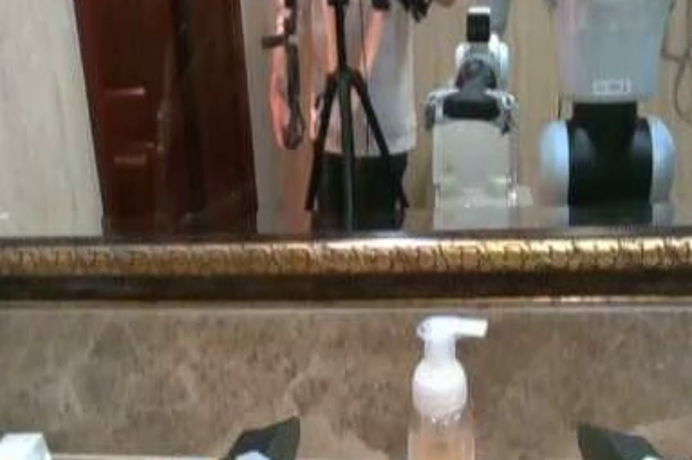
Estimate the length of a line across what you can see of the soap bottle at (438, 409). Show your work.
Physical size ~ 4.2 cm
Edge pixels: (414, 408), (470, 412)
Size in the image = sqrt((470 - 414)**2 + (412 - 408)**2) = 56 px
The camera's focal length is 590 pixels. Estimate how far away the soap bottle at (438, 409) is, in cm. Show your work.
Distance = focal length * physical size / size in the image = 590 * 4.2 / 56 = 44.2 cm
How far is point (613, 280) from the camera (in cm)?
51.1
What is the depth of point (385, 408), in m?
0.557
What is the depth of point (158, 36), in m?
1.719
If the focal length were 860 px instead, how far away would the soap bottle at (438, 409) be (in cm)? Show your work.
Distance = focal length * physical size / size in the image = 860 * 4.2 / 56 = 64.5 cm
